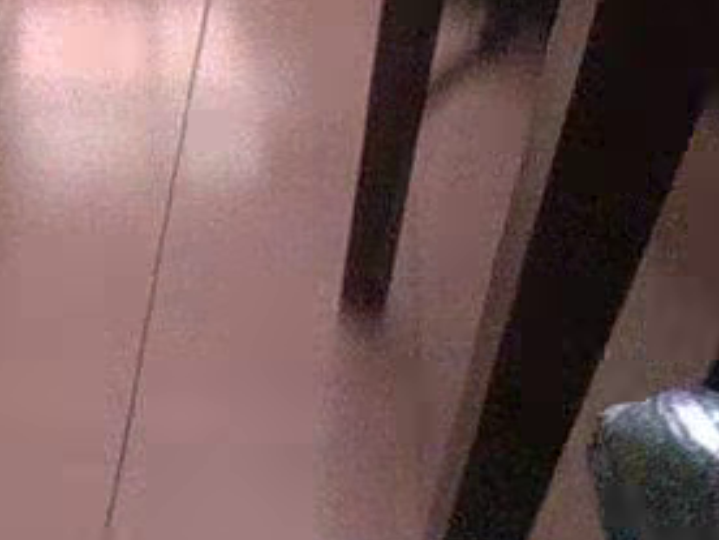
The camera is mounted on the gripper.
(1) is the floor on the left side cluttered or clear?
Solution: clear
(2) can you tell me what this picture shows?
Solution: it's a blurry view of dark furniture legs over a shiny pinkish floor, with a greyish shiny object at the lower right edge.
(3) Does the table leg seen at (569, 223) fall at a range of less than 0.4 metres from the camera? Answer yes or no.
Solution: no
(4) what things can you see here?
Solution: dark legs, a pinkish floor with a thin line, and a greyish shiny object
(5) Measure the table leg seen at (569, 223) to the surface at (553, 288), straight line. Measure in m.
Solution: 0.048
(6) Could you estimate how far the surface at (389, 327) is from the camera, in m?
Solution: 1.125
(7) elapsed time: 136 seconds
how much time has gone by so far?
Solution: 136 seconds
